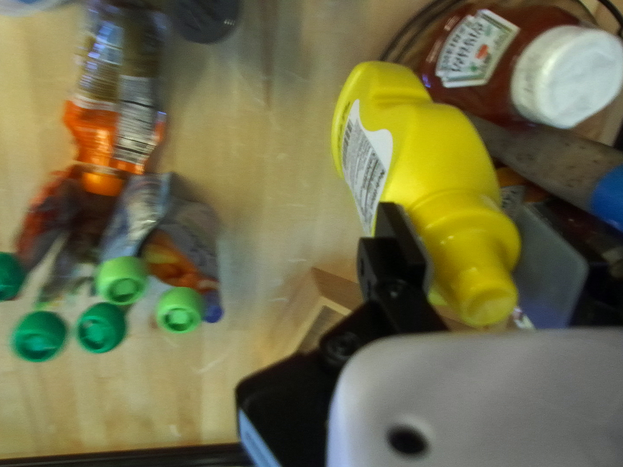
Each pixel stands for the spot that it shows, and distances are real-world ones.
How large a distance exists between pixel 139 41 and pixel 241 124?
0.108 m

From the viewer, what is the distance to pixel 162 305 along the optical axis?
299 millimetres

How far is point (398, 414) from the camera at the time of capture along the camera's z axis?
78 millimetres

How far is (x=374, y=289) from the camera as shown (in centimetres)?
12.6

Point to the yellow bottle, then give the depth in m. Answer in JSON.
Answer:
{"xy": [411, 155], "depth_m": 0.166}

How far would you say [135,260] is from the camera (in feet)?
0.946

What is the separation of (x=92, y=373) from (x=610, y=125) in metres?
0.601

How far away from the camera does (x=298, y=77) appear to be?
392 mm

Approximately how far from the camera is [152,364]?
0.502 metres

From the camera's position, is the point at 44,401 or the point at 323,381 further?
the point at 44,401

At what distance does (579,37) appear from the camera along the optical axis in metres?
0.240

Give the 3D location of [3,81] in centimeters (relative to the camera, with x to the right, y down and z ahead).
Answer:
(-24.8, -12.2, 34.8)

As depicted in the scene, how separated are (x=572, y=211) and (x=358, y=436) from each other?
29.2cm

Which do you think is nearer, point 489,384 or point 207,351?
point 489,384

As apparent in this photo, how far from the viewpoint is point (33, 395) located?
490 millimetres

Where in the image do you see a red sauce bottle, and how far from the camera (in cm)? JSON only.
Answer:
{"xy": [480, 56], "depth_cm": 28.9}

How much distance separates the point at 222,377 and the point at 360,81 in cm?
41.2

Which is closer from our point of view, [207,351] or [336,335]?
[336,335]

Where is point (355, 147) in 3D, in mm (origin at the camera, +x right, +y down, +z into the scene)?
(20, -39, 205)
